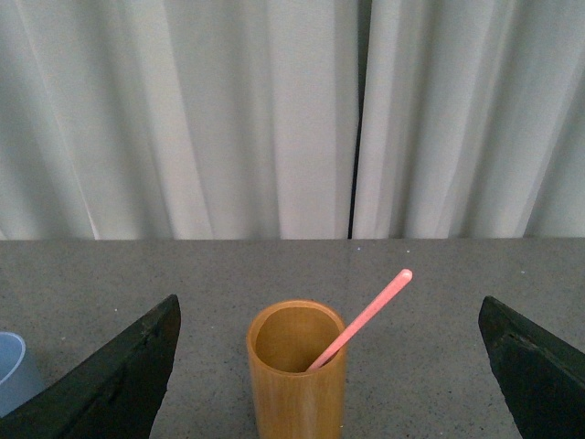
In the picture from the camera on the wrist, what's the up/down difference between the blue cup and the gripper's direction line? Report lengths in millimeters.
208 mm down
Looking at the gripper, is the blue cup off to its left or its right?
left
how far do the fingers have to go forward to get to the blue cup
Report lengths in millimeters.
approximately 128 mm
